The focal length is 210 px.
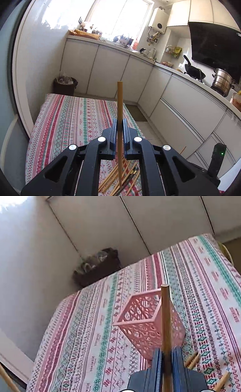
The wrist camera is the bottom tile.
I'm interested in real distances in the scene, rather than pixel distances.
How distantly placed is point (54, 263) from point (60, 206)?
37.4cm

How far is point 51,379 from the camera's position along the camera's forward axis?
0.48 metres

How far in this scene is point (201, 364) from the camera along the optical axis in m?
0.30

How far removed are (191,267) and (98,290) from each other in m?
0.32

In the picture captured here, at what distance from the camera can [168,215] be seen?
1.11m

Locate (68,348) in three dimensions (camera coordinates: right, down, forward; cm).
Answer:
(-14.6, 14.4, 55.1)

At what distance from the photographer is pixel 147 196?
3.493 feet

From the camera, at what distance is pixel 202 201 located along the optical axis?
40.41 inches

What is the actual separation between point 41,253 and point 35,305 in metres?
0.28

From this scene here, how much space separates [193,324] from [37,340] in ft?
2.05

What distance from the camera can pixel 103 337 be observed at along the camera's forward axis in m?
0.51

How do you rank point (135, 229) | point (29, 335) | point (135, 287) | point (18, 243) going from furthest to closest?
point (135, 229)
point (18, 243)
point (29, 335)
point (135, 287)

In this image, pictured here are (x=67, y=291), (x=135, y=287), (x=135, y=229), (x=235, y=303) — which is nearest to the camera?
(x=235, y=303)

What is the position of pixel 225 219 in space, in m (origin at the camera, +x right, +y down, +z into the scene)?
(0.594, -0.449, 1.062)

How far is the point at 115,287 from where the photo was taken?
0.67 m

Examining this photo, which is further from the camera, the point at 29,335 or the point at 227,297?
the point at 29,335

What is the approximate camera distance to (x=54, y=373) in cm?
49.6

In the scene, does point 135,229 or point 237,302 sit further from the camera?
point 135,229

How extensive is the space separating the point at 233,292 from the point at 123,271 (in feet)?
1.38

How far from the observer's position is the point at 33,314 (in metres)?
0.81

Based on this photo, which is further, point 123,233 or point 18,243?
point 123,233

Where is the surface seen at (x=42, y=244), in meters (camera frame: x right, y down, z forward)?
(-0.412, -0.250, 1.015)

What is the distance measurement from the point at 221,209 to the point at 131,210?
1.677ft
